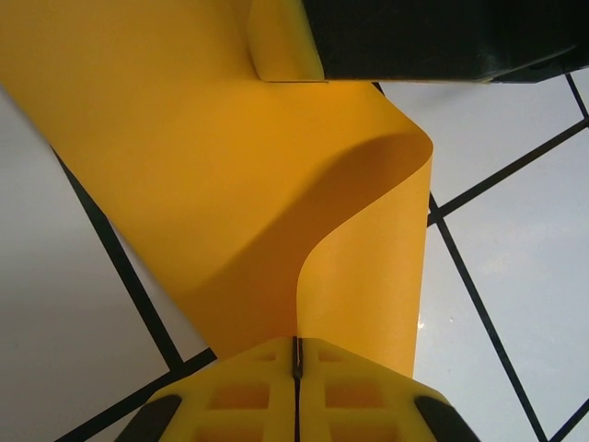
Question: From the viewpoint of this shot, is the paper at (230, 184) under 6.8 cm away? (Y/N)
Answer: N

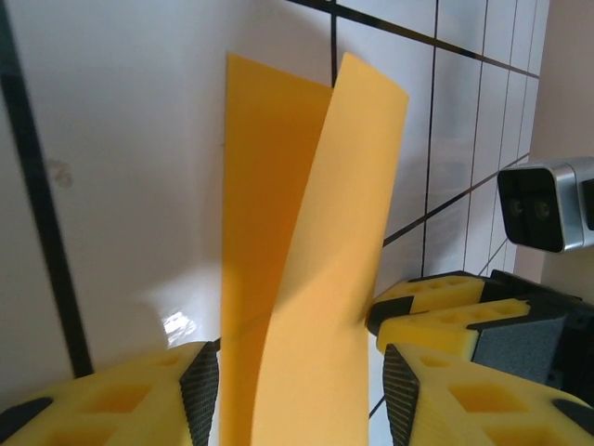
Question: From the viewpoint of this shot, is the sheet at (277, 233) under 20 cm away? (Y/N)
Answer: Y

